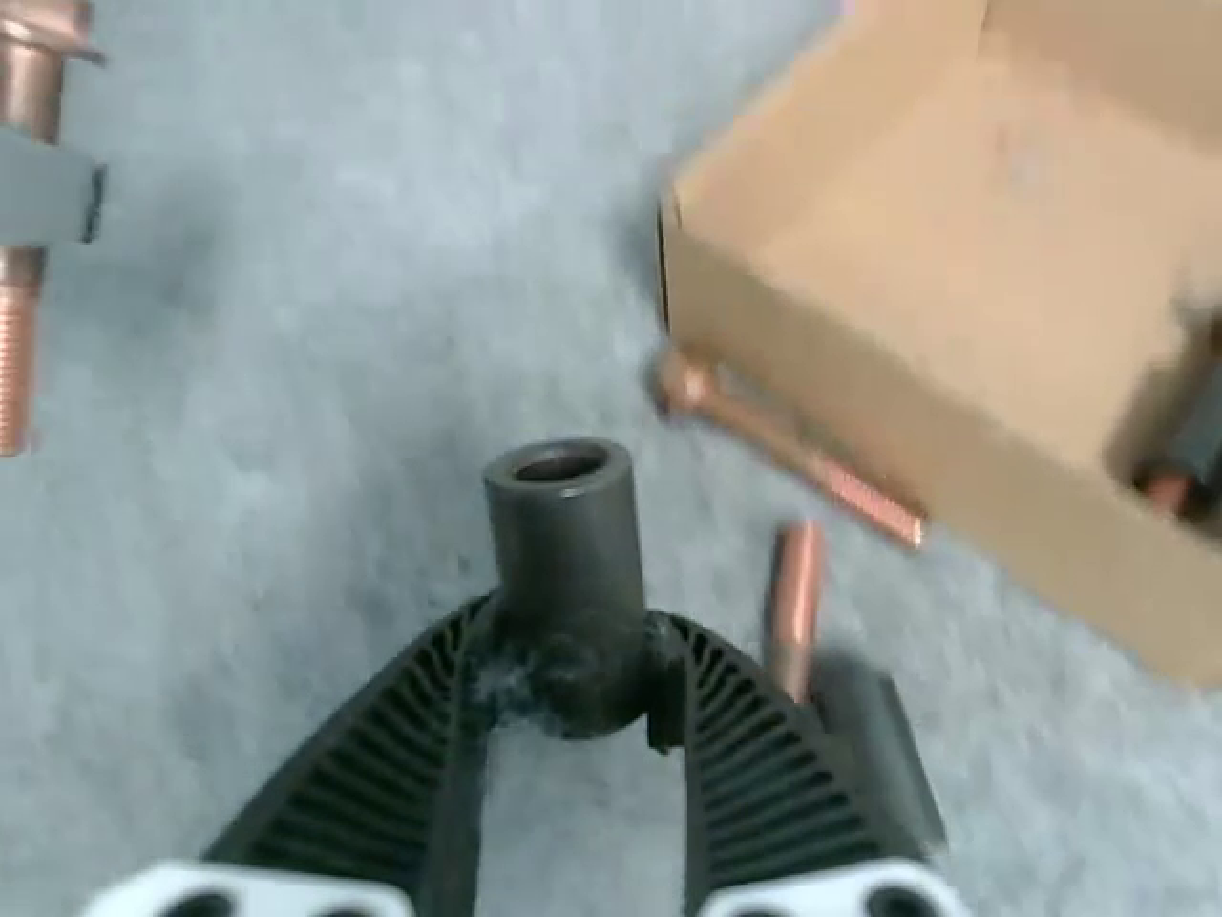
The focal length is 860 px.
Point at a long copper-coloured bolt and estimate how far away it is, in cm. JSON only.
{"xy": [690, 386], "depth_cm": 21.4}
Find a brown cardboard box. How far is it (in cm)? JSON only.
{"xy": [944, 243], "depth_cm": 24.4}
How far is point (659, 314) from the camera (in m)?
0.242
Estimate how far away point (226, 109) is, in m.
0.292
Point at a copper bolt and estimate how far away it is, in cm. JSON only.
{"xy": [799, 572], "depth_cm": 19.7}
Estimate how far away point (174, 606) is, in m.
0.209
